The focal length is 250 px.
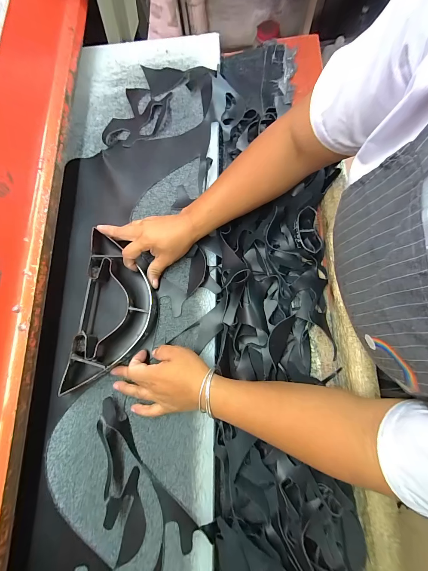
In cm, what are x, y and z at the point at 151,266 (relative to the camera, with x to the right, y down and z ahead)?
(-10.1, -3.1, 40.9)

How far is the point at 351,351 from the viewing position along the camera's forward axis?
368 mm

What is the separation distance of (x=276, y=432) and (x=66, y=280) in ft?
1.503

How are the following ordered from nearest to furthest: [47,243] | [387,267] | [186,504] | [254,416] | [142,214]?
[387,267]
[254,416]
[186,504]
[47,243]
[142,214]

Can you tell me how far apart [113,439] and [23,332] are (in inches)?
8.11

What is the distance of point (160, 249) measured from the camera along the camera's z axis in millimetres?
388

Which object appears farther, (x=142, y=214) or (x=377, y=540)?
(x=142, y=214)

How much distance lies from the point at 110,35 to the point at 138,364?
781mm

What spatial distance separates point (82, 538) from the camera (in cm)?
35.1

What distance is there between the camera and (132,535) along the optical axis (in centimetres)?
34.8

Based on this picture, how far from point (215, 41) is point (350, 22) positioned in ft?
5.345

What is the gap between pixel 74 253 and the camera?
50.5 centimetres

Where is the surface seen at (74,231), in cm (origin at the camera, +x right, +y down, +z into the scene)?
(-28.6, -11.1, 51.3)

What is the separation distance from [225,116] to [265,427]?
1.904ft

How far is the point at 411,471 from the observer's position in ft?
0.728

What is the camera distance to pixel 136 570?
34.0 centimetres

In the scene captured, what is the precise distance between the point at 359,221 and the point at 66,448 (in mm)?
503

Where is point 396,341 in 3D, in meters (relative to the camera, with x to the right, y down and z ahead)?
(0.164, 0.051, 0.226)

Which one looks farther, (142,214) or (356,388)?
(142,214)

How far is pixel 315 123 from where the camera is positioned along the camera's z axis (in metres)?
0.294

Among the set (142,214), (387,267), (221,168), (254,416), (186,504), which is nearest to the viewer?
(387,267)

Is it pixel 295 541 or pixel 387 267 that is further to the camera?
pixel 295 541

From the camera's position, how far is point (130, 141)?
499mm
